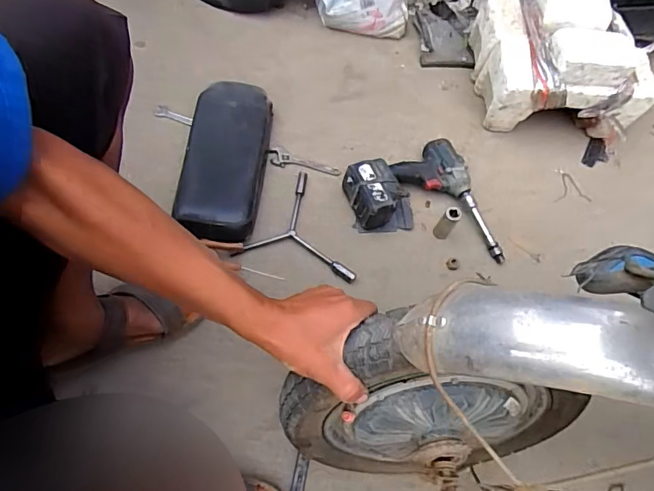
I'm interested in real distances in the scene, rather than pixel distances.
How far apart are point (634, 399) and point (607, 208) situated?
0.726 m

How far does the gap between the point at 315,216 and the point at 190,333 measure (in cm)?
30.1

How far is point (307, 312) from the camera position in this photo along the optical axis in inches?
17.24

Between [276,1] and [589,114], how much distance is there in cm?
72.3

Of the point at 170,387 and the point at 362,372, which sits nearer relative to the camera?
the point at 362,372

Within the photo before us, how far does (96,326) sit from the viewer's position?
64.5 cm

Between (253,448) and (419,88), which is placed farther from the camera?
(419,88)

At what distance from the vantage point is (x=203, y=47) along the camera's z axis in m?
1.001

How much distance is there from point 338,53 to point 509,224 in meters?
0.536

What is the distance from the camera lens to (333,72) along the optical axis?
1.010 m

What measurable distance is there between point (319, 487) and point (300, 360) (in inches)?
13.52

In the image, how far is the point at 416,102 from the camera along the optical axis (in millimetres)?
1011

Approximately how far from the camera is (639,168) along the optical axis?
981 mm

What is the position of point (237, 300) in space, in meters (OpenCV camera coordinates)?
(-0.081, 0.050, 0.418)

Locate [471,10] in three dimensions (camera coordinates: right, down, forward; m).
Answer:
(0.364, -0.590, 1.148)

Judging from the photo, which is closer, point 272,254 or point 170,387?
point 170,387

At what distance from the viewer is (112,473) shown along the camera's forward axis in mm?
469

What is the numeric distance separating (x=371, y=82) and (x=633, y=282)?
2.445 ft

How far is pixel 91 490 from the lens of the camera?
0.452 meters

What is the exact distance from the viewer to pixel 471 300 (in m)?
0.382

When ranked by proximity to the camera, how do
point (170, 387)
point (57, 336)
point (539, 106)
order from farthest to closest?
point (539, 106)
point (170, 387)
point (57, 336)

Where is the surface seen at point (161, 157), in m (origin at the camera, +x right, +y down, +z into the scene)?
(-0.317, -0.168, 0.875)

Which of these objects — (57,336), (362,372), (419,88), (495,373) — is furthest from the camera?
(419,88)
